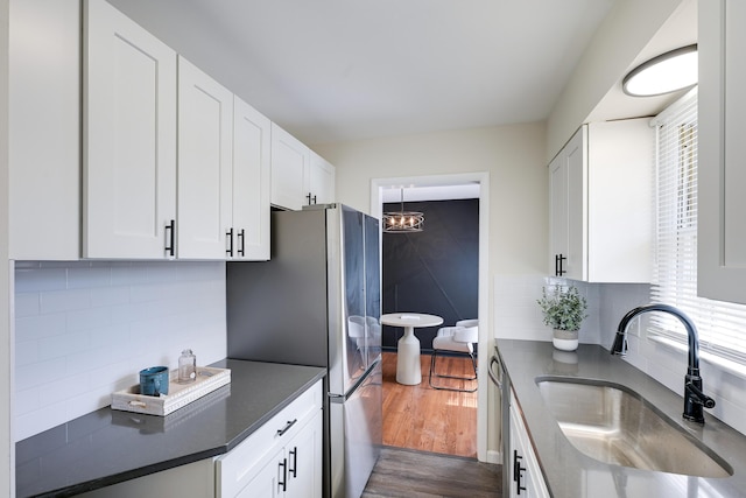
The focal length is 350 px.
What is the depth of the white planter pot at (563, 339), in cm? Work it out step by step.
Opposite edges: (551, 340), (578, 340)
True span ≈ 16.9 cm
Span in pixels = 578 - 551 = 27 px
Depth = focal length * true span / span in pixels = 350 * 16.9 / 27 = 219.1 cm
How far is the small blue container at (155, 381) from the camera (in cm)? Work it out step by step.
Opposite edges: (156, 366), (156, 396)
True span ≈ 12.0 cm
Span in pixels = 396 - 366 = 30 px
Depth = focal length * true span / span in pixels = 350 * 12.0 / 30 = 140.0 cm
